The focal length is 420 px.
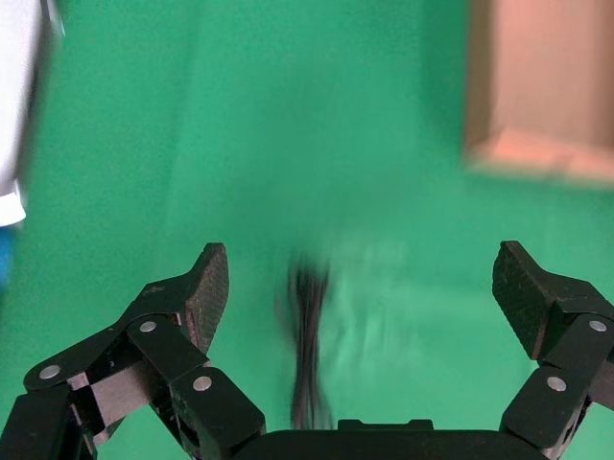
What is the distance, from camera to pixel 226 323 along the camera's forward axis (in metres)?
0.318

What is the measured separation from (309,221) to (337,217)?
0.023 meters

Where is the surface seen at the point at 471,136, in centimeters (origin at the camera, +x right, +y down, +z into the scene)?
(14.4, -8.2, 35.6)

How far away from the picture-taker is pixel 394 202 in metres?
0.349

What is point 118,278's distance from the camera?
30.6cm

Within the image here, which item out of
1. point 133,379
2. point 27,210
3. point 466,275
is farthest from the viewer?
point 466,275

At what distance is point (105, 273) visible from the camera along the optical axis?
0.304 metres

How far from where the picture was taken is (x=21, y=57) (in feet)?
0.986

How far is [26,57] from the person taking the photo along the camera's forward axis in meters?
0.301

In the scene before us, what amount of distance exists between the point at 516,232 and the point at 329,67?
0.220m

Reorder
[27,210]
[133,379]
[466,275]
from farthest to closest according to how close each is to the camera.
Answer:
[466,275]
[27,210]
[133,379]

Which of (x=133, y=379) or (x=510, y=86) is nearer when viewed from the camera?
(x=133, y=379)

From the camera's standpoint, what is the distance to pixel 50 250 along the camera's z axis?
29.9 centimetres

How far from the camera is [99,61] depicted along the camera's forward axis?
31.2cm

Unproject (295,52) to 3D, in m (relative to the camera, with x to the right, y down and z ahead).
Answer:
(-0.008, -0.144, 0.341)

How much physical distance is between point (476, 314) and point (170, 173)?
0.277 m

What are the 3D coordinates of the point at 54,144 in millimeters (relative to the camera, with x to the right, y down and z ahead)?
(-176, -60, 303)

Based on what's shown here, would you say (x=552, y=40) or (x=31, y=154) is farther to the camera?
(x=552, y=40)

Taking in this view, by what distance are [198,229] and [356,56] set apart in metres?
0.193

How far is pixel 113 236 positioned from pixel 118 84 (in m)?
0.110

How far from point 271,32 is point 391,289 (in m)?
0.230

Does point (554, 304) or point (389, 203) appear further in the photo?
point (389, 203)

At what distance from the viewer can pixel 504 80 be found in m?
0.370
